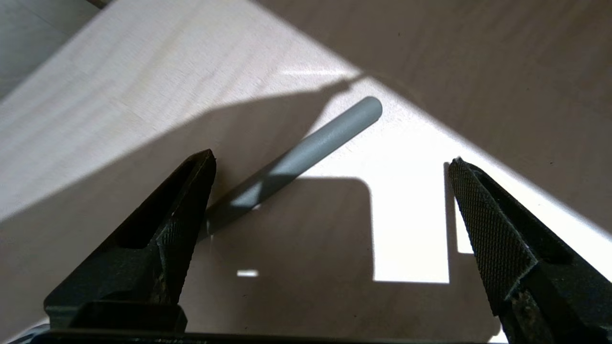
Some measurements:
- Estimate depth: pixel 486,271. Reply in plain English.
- The camera is 9.5 cm from pixel 486,271.
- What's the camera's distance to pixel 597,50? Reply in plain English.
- I'd say 14.4 cm.
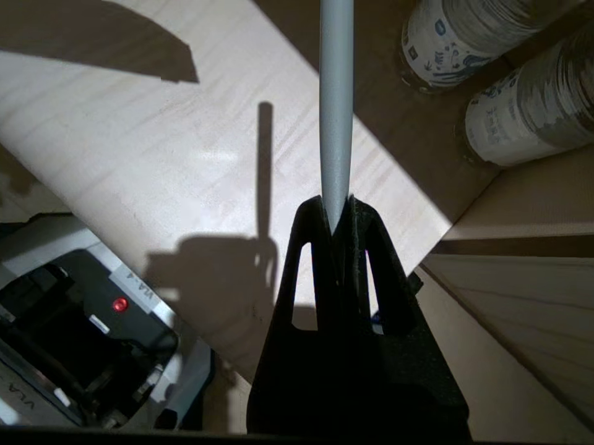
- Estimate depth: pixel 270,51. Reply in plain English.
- The camera is 31.4 cm from pixel 270,51.
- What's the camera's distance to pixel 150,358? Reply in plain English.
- I'd say 78.0 cm.
